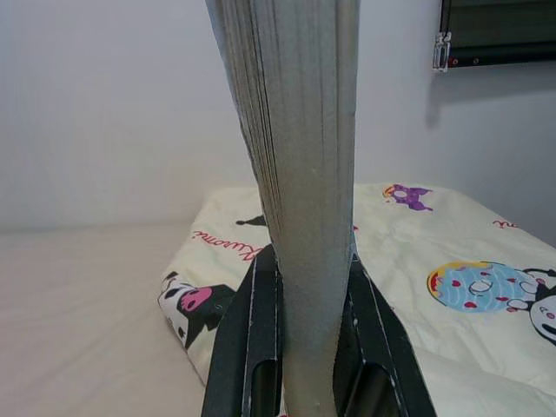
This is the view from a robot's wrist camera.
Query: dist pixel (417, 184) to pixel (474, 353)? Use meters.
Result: 0.566 meters.
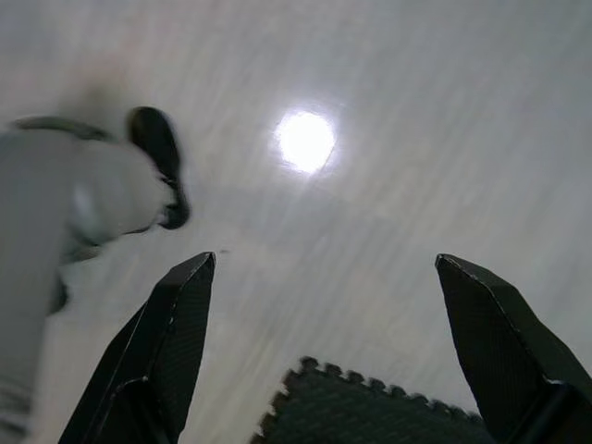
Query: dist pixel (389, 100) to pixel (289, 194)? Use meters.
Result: 0.220 meters.
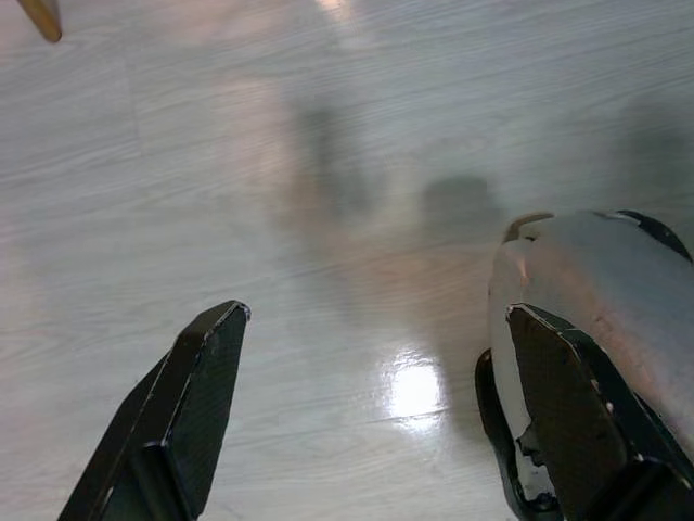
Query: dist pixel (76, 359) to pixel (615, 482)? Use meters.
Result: 0.604 meters.
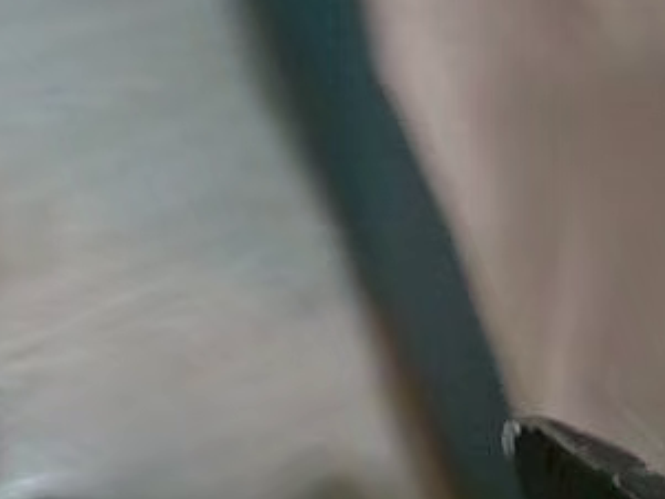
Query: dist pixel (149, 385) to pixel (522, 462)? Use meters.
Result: 0.499 meters.
